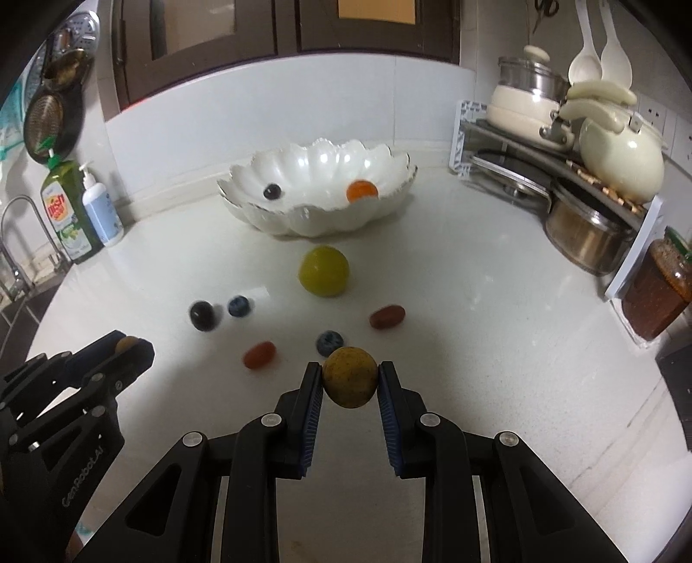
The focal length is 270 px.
Of pixel x=291, y=158 and pixel x=359, y=242, the one nearer the lens is pixel x=359, y=242.
From where the picture was taken, pixel x=168, y=395 is about one hundred eighty-seven millimetres away.
Pixel x=271, y=123 sits four hundred six millimetres from the camera.
The image puts pixel x=367, y=155 at a depth of four hundred twenty-three millimetres.
Relative to the camera, pixel x=465, y=303 sits at a depth of two hundred fifty-four millimetres.
In this image, the depth of pixel x=428, y=355 is roughly two hundred sixteen millimetres.
A straight line from pixel x=465, y=303 to pixel x=271, y=123 would be four hundred forty-nine millimetres long.
The distance from pixel x=359, y=242 to pixel x=291, y=158 is two hundred forty-eight millimetres.
